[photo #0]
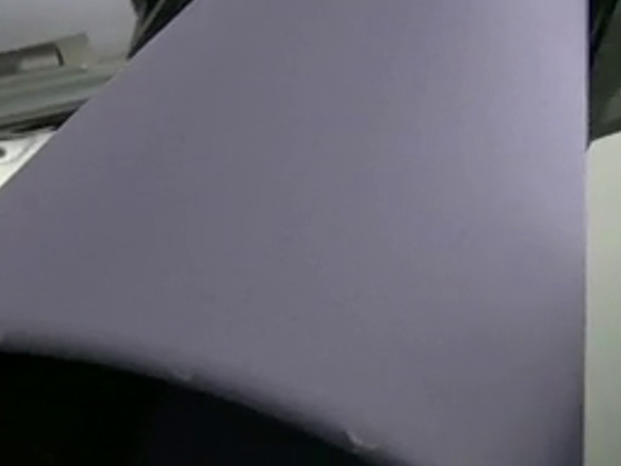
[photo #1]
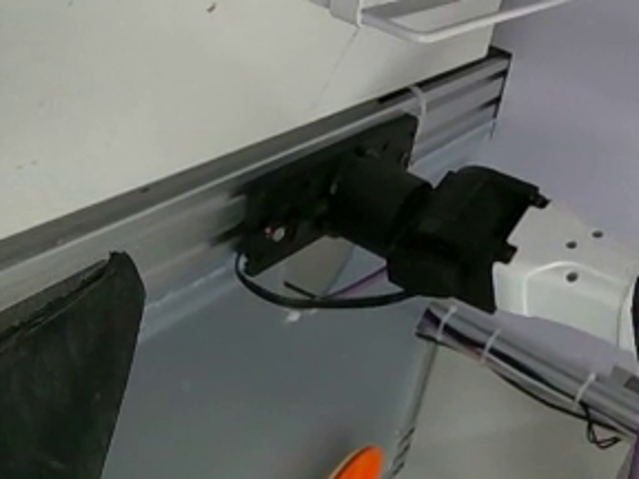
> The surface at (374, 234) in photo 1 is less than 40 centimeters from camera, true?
No.
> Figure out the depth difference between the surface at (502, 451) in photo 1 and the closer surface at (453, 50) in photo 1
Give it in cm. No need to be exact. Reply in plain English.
Roughly 39 centimeters.
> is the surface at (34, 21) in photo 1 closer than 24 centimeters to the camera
No.
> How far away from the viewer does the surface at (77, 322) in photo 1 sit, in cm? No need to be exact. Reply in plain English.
13 centimeters.
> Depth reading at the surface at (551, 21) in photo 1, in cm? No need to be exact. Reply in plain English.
Roughly 79 centimeters.
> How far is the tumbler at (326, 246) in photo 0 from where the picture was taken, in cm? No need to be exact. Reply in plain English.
Somewhere near 9 centimeters.
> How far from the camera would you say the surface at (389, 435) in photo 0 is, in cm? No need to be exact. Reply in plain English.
Estimated at 8 centimeters.
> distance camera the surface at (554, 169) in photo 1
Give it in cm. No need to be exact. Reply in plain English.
Close to 85 centimeters.
